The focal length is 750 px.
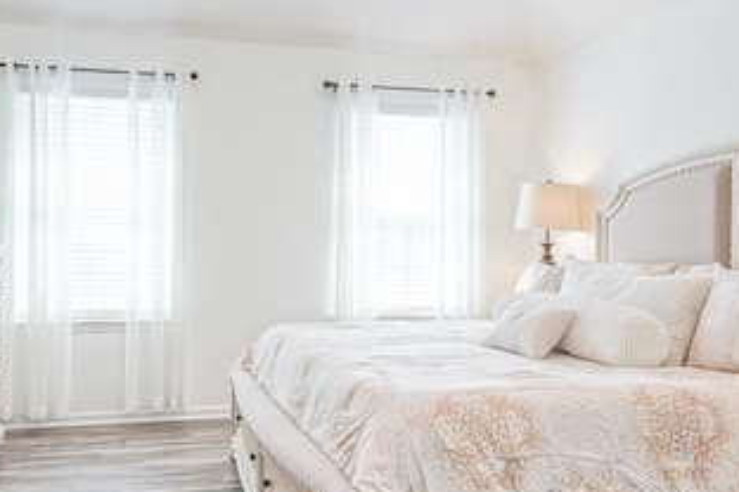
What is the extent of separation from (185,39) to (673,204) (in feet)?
10.1

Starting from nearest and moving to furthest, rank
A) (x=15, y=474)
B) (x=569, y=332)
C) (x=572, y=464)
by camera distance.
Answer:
(x=572, y=464), (x=569, y=332), (x=15, y=474)

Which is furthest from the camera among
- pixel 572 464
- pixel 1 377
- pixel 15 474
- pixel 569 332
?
pixel 1 377

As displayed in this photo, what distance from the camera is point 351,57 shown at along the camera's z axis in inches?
201

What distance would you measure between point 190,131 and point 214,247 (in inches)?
30.3

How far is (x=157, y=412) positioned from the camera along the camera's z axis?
15.4 ft

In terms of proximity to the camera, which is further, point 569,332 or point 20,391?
point 20,391

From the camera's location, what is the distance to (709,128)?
3.99 meters

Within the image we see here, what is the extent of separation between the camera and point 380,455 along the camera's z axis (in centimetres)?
208

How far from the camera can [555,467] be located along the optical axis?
2236 mm

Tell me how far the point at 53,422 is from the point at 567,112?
392 cm

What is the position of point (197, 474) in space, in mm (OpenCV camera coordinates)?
(-865, 1140, 3689)

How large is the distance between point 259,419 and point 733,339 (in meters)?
1.81

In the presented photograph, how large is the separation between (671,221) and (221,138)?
108 inches

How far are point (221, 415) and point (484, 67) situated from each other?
3052 mm

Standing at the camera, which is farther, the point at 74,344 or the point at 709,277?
the point at 74,344

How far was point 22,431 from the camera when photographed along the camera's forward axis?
4.37m

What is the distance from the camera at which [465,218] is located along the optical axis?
5321mm

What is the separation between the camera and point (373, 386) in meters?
2.30

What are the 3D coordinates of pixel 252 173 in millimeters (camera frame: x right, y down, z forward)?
(-789, -480, 4910)

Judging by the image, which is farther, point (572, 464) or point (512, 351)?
point (512, 351)

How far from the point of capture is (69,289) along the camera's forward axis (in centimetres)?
449

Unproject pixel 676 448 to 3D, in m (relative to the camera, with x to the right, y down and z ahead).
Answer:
(0.93, 0.62, 2.38)
